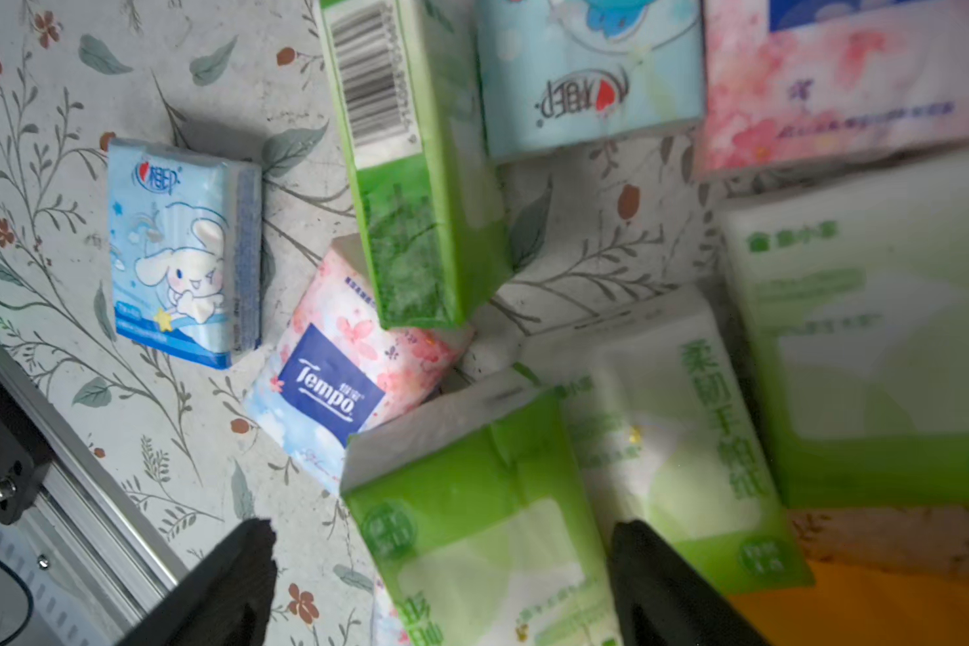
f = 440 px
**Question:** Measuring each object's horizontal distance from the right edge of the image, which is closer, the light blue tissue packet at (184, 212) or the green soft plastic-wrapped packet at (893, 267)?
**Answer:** the green soft plastic-wrapped packet

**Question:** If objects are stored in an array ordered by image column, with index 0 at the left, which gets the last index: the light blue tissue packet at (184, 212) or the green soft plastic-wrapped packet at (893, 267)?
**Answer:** the green soft plastic-wrapped packet

